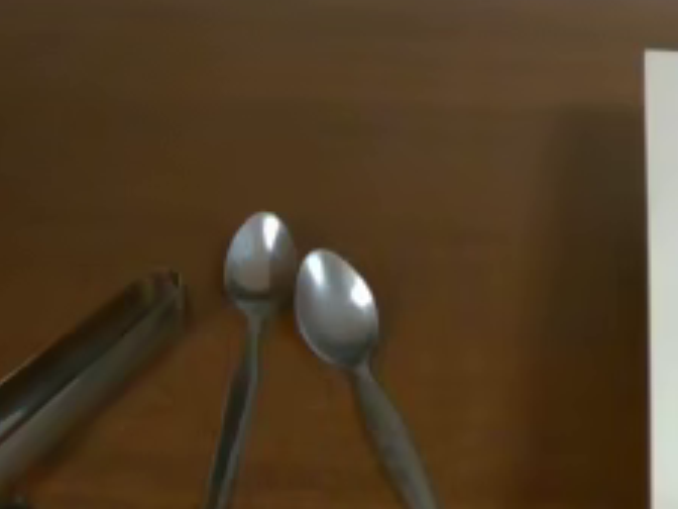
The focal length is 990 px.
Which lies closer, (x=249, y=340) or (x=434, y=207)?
(x=249, y=340)

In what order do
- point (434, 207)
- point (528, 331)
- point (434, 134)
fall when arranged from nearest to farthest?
point (528, 331)
point (434, 207)
point (434, 134)

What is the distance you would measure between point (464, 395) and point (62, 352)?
14.2 cm

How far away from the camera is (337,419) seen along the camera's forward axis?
0.336 m

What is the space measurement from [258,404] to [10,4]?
404 millimetres

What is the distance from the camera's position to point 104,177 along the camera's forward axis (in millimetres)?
475

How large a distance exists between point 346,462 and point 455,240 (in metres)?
0.120

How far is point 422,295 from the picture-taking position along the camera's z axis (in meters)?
0.381

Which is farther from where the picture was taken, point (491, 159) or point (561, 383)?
point (491, 159)

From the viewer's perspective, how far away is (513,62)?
525 millimetres

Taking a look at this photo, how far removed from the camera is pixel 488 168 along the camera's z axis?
1.462ft

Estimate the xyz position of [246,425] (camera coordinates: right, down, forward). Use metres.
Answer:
(-0.029, 0.056, 0.339)

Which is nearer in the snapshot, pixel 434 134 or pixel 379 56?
pixel 434 134

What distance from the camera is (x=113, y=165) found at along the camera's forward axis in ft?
1.579

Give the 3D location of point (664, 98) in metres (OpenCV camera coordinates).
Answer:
(0.135, -0.065, 0.390)

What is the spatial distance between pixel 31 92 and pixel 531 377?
0.334 meters

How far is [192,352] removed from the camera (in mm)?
372

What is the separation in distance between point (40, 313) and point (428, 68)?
240mm

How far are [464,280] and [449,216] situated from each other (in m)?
0.045

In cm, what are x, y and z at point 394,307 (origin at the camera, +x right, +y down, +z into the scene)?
(2.3, 2.0, 37.8)

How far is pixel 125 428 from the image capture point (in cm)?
34.6

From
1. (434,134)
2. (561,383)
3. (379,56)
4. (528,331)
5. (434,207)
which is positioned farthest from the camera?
(379,56)

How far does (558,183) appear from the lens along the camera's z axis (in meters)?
0.431
